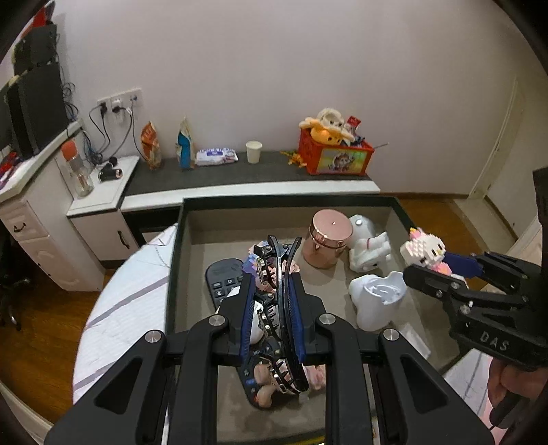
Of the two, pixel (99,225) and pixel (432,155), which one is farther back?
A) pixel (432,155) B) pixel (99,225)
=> A
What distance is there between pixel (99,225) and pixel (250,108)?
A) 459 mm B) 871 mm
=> B
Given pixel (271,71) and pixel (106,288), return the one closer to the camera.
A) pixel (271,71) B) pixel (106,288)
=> B
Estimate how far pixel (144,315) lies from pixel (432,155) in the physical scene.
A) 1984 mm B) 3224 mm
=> A
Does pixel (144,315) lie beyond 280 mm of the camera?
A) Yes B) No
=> B
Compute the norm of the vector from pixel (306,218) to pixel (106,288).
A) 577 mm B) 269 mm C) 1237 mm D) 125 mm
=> B
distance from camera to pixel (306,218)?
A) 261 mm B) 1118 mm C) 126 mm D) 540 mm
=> A
